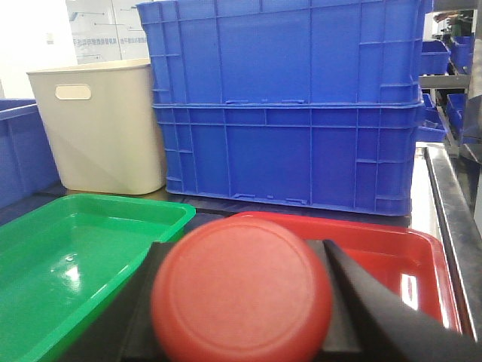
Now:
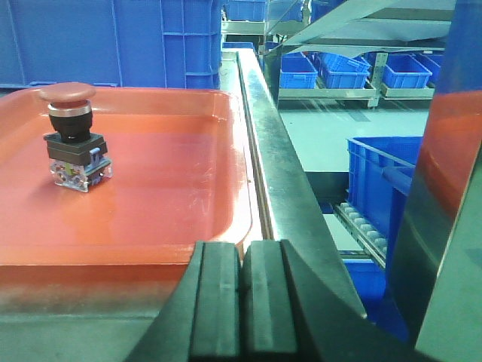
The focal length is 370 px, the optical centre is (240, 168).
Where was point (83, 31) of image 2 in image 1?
[282, 156]
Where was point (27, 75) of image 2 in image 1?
[233, 188]
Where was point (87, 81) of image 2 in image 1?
[281, 196]
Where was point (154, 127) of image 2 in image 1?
hidden
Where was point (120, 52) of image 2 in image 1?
[313, 174]
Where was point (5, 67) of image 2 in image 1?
[217, 181]
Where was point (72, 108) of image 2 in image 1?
hidden
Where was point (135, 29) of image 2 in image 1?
[329, 155]
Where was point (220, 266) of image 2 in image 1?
out of view
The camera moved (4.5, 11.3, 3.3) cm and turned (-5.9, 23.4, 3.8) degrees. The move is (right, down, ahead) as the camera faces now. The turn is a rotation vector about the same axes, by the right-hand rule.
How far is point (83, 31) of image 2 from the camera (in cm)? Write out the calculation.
Match in image 1: (282, 156)
Lens distortion: small
Without the rotation = (282, 156) rotated by (5.9, -23.4, -3.8) degrees = (125, 118)
Disparity in y = 118 - 31 = 87 px
Pixels from centre = 118 - 168 = -50 px
Depth = (focal length · move down - pixels from centre · move ahead) / disparity = (370 · 11.3 - (-50) · 3.3) / 87 = (4181 - (-165)) / 87 = 4346 / 87 = 50.0 cm
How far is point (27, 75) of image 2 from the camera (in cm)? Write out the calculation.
Match in image 1: (233, 188)
Lens distortion: small
Without the rotation = (233, 188) rotated by (5.9, -23.4, -3.8) degrees = (72, 155)
Disparity in y = 155 - 75 = 80 px
Pixels from centre = 155 - 168 = -13 px
Depth = (focal length · move down - pixels from centre · move ahead) / disparity = (370 · 11.3 - (-13) · 3.3) / 80 = (4181 - (-42.9)) / 80 = 4223.9 / 80 = 52.8 cm
